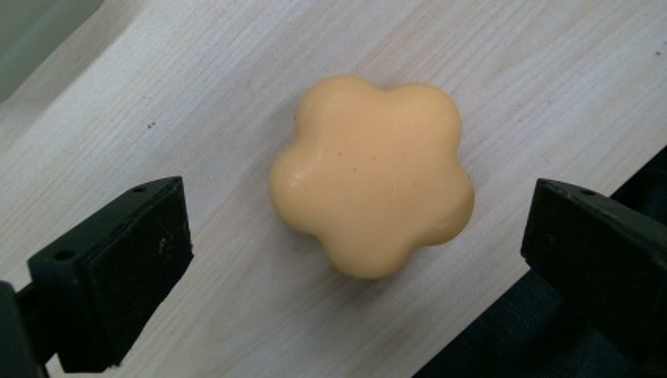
How far away from the viewer does the soap at (372, 174) sit?
9.9 centimetres
How far away from the viewer does the spot at (175, 93) sit?
13.0 centimetres
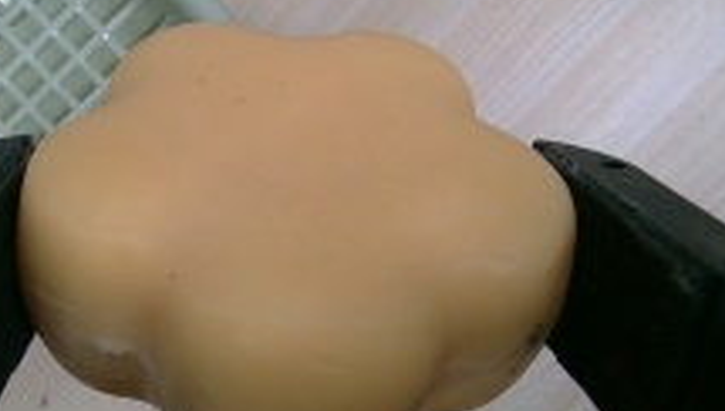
How far away from the viewer does the spot at (635, 1) sit?
21.3 centimetres
How far away from the viewer does the spot at (85, 18) sit?
17.9 centimetres
